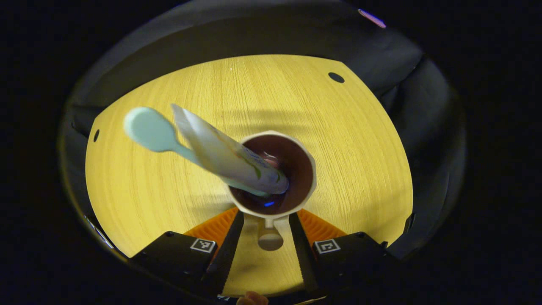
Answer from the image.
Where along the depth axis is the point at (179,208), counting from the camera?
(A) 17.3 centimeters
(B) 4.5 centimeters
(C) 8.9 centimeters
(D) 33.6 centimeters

(A)

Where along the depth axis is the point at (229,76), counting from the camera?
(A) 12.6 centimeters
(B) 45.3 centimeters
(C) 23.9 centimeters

(C)

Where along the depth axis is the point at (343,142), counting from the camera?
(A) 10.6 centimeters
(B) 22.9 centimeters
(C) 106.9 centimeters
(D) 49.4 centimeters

(B)

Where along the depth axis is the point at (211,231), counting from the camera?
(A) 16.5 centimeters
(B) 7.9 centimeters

(B)

